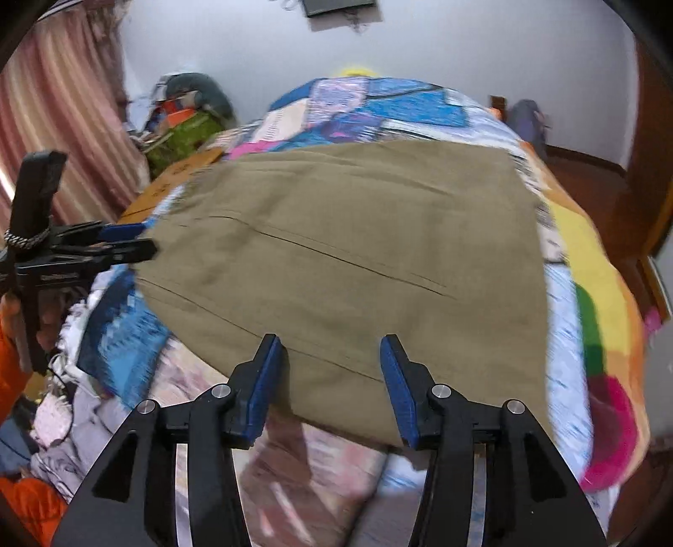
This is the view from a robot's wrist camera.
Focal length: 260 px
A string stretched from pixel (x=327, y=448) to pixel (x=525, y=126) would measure 64.4 inches.
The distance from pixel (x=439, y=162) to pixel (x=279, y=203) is 6.6 inches.
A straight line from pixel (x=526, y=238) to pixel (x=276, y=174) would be 8.4 inches long.
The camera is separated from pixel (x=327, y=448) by 4.0 inches.
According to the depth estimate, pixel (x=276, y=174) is 8.2 inches from the camera.
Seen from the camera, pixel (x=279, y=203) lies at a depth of 7.4 inches.
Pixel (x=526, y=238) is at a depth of 6.2 inches.
